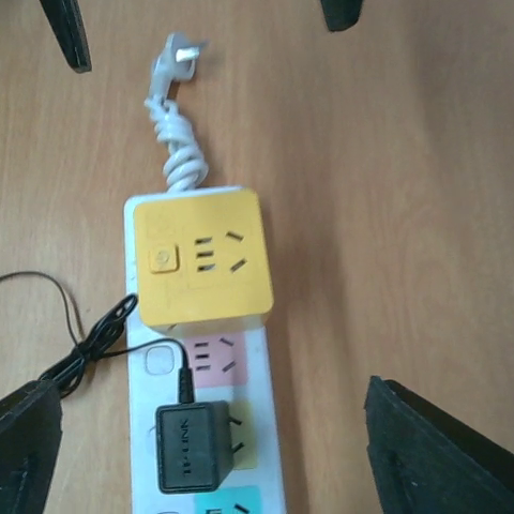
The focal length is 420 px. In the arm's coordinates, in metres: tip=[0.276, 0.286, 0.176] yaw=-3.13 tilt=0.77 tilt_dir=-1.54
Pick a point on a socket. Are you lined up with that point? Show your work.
Socket: pixel (217, 356)
Going straight down, the gripper lands at: (215, 399)
Offset right in the image ≈ 0.001 m
Offset up in the image ≈ 0.022 m
Image right, in the arm's axes = (cos(yaw), sin(yaw)) = (cos(-3.13), sin(-3.13)) = (-1.000, -0.012)
Image up, in the arm's axes = (-sin(yaw), cos(yaw)) = (0.012, -1.000)
Move = offset right * image right + offset up * image up = 0.001 * (-1.000, -0.012) + 0.022 * (0.012, -1.000) = (-0.001, -0.022) m
Goal = tip + move = (0.276, 0.286) + (-0.001, -0.022) = (0.275, 0.264) m
Length of the move = sqrt((-0.001)^2 + (-0.022)^2) = 0.022 m
Lined up (within 0.02 m)? 0.022 >= 0.02, so no
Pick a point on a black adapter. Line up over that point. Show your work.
Black adapter: pixel (194, 431)
Going straight down, the gripper lands at: (215, 399)
Offset right in the image ≈ -0.008 m
Offset up in the image ≈ -0.013 m
Image right, in the arm's axes = (cos(yaw), sin(yaw)) = (cos(-3.13), sin(-3.13)) = (-1.000, -0.012)
Image up, in the arm's axes = (-sin(yaw), cos(yaw)) = (0.012, -1.000)
Move = offset right * image right + offset up * image up = -0.008 * (-1.000, -0.012) + (-0.013) * (0.012, -1.000) = (0.008, 0.013) m
Goal = tip + move = (0.276, 0.286) + (0.008, 0.013) = (0.284, 0.299) m
Length of the move = sqrt(0.008^2 + 0.013^2) = 0.015 m
Lined up before moving (within 0.02 m)? 0.015 < 0.02, so yes
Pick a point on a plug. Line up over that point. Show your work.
Plug: pixel (175, 64)
Going straight down, the gripper lands at: (215, 399)
Offset right in the image ≈ -0.029 m
Offset up in the image ≈ 0.231 m
Image right, in the arm's axes = (cos(yaw), sin(yaw)) = (cos(-3.13), sin(-3.13)) = (-1.000, -0.012)
Image up, in the arm's axes = (-sin(yaw), cos(yaw)) = (0.012, -1.000)
Move = offset right * image right + offset up * image up = -0.029 * (-1.000, -0.012) + 0.231 * (0.012, -1.000) = (0.032, -0.231) m
Goal = tip + move = (0.276, 0.286) + (0.032, -0.231) = (0.308, 0.055) m
Length of the move = sqrt(0.032^2 + (-0.231)^2) = 0.233 m
Lined up before moving (within 0.02 m)? 0.233 >= 0.02, so no
